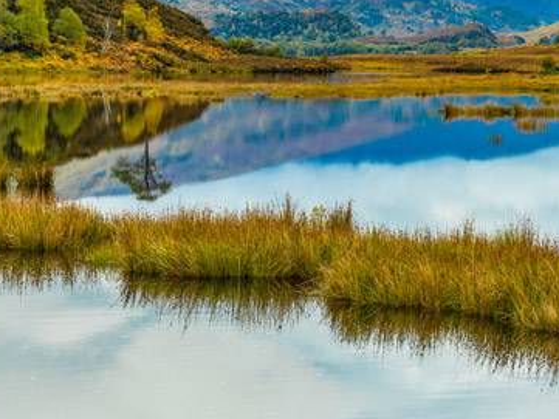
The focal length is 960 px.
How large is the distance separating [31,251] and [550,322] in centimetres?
1059

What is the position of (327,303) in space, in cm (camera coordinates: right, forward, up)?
(80, 1668, -157)

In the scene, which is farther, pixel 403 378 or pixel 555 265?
pixel 555 265

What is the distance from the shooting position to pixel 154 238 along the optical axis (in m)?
18.8

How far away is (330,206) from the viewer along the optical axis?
28.8 meters

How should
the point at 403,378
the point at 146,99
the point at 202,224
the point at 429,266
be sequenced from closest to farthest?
1. the point at 403,378
2. the point at 429,266
3. the point at 202,224
4. the point at 146,99

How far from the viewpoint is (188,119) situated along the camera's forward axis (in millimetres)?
60671

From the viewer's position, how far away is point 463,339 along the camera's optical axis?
48.4 feet

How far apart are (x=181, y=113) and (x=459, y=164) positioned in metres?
28.6

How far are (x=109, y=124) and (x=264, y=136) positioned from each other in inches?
370

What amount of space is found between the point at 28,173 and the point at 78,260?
11.2 meters

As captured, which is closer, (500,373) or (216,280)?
(500,373)

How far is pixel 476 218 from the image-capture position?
90.6 ft

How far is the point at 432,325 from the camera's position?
1542 centimetres

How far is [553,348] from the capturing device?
47.1 ft

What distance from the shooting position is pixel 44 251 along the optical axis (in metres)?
20.0

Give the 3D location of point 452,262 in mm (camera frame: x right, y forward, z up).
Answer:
(3005, 17094, -883)

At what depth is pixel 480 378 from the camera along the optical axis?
13.0 meters

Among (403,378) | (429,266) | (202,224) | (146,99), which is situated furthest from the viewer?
(146,99)

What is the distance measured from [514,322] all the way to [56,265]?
892cm

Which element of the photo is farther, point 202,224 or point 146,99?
point 146,99

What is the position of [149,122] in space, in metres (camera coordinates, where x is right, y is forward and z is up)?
(-7.85, 57.17, 5.23)

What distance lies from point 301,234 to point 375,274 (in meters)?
3.02
